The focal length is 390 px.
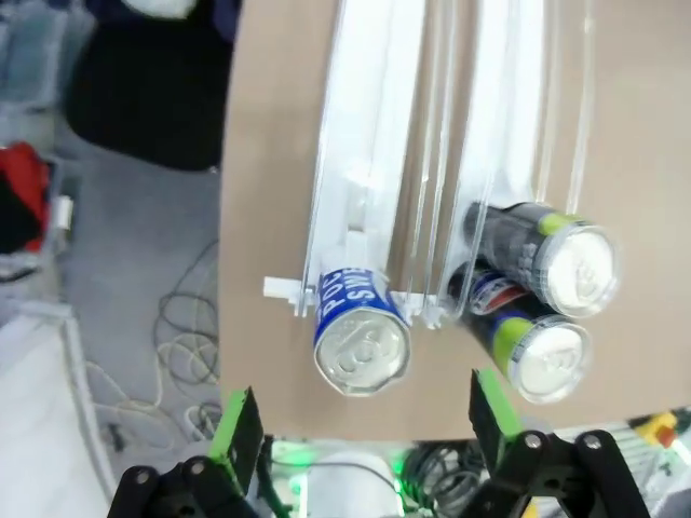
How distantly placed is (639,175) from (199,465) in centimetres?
45.4

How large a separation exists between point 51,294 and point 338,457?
4.377 ft

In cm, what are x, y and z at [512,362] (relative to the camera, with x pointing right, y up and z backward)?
(9.6, -5.6, -20.8)

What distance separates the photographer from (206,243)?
4.006ft

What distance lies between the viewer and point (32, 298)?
1.213m

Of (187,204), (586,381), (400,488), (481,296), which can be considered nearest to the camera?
(481,296)

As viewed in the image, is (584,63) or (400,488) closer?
(584,63)

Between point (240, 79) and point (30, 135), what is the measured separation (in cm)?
139.0

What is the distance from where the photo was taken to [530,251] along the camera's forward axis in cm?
20.8

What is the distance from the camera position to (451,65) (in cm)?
29.5

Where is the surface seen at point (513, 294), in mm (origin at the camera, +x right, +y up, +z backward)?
(111, -19, -246)

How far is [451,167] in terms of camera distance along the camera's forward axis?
0.316 meters

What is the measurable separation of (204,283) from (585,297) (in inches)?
48.02

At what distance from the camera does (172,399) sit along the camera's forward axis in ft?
4.431

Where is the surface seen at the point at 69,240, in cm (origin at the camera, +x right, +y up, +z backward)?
(-100.6, 9.2, -118.1)

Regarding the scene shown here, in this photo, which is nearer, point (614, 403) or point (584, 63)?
point (584, 63)

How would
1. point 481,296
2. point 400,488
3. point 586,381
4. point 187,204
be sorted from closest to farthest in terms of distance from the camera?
point 481,296 < point 586,381 < point 400,488 < point 187,204

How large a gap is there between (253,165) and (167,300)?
1108 millimetres

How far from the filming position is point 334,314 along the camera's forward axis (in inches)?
7.90

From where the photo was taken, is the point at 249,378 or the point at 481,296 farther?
the point at 249,378

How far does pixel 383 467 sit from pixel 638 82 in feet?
1.989

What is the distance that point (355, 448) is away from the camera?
1.755ft

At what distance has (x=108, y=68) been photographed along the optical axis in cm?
68.2
